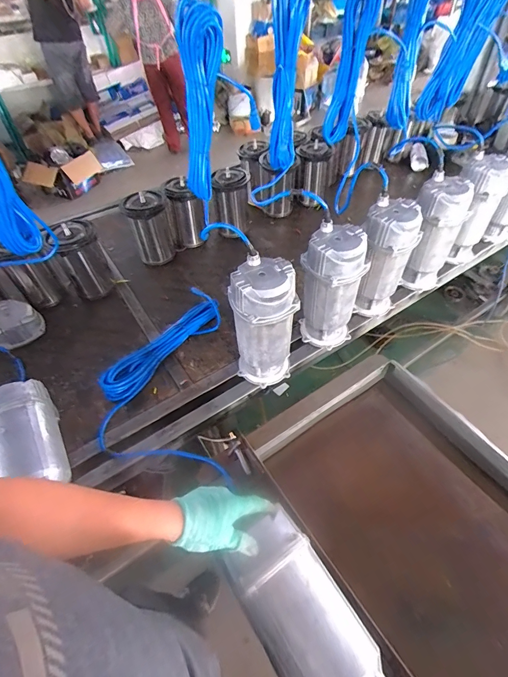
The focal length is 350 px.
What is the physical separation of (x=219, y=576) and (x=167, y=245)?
3.892ft

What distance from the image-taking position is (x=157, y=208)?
107.3 cm

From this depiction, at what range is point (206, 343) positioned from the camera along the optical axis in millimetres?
941

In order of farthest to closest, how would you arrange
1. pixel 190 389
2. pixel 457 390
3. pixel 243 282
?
pixel 457 390 → pixel 190 389 → pixel 243 282

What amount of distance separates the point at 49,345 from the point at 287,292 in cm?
70.6

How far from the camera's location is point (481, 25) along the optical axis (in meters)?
1.02

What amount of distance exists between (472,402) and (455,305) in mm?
828

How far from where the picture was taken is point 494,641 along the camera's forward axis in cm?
65.7

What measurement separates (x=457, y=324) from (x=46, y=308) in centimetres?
184.8

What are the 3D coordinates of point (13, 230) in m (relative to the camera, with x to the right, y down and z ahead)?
(-0.508, -0.229, 0.729)

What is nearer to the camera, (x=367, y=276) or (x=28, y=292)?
(x=367, y=276)

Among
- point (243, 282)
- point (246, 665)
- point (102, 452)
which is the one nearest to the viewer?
point (243, 282)

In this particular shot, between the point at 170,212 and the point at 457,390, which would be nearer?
the point at 170,212

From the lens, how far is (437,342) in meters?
1.77

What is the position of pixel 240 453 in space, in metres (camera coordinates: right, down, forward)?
(-0.028, 0.237, 0.723)

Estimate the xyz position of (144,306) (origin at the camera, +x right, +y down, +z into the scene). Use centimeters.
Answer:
(-33.7, -10.0, 106.9)

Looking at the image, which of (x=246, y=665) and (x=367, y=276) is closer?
(x=367, y=276)

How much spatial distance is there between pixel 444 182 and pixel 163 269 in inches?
34.31

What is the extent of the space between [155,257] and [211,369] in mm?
509

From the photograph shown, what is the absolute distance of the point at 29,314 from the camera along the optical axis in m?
0.97

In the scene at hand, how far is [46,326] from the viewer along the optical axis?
39.10 inches

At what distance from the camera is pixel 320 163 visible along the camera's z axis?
129.6 cm

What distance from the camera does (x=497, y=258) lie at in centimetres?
206.7
